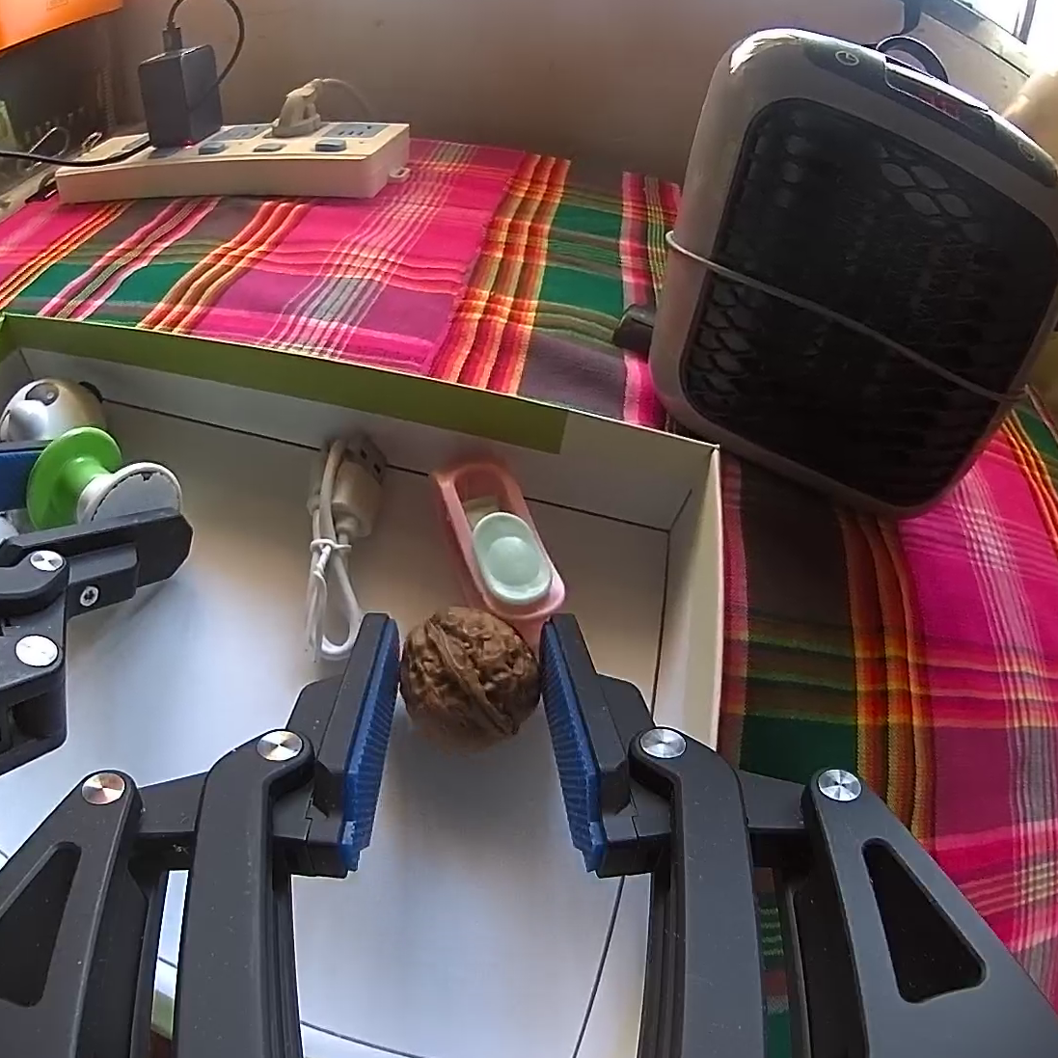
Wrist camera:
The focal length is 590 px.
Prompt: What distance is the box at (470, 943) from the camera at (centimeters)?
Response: 9.1 cm

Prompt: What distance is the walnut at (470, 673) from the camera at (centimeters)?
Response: 10.6 cm

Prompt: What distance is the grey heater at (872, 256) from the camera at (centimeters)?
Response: 11.2 cm

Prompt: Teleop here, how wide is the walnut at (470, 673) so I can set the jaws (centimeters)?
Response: 2.7 cm

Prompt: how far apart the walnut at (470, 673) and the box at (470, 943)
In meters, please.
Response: 0.057 m

